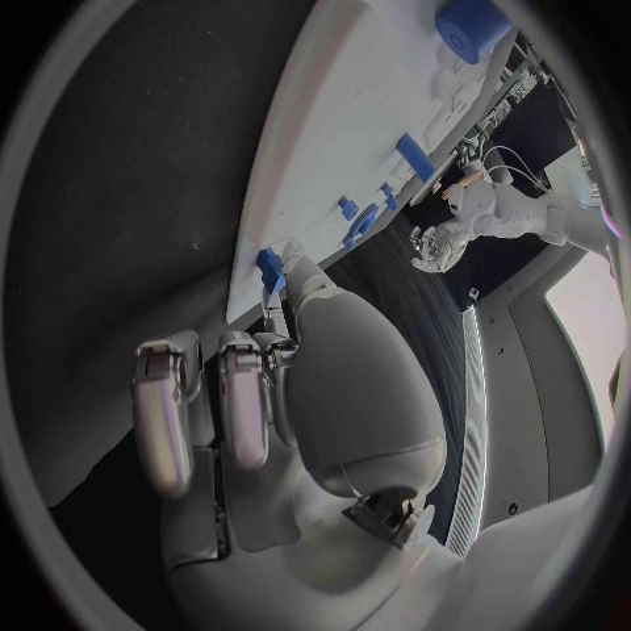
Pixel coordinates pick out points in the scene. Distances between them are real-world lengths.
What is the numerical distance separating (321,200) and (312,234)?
0.072m

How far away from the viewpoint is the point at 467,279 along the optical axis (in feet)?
7.609

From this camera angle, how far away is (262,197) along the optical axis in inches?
3.20

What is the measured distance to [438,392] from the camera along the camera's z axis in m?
1.101

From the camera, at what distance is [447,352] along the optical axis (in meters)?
1.488

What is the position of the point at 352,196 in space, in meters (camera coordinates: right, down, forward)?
(0.039, -0.089, 0.150)

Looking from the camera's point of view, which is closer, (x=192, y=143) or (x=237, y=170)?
(x=192, y=143)

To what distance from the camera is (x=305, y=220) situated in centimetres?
11.8

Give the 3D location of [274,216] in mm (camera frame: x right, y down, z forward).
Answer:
(-20, -42, 88)

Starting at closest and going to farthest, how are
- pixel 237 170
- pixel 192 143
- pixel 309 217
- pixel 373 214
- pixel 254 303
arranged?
pixel 192 143 → pixel 237 170 → pixel 309 217 → pixel 254 303 → pixel 373 214

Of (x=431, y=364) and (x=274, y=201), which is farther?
(x=431, y=364)

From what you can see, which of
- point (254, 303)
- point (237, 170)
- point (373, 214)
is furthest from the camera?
point (373, 214)

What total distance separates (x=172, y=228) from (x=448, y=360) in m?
2.038

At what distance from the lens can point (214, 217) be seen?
0.271 ft

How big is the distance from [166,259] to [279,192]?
6.6 centimetres

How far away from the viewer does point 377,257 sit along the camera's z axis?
1235 mm

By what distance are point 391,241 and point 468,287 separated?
2.136 meters

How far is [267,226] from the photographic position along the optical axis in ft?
0.300

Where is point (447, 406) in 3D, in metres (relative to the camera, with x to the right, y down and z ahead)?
(1.130, 0.611, 1.139)

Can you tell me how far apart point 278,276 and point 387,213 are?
53.6 cm

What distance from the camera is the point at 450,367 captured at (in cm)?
142.2

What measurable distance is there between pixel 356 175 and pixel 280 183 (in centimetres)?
7.7
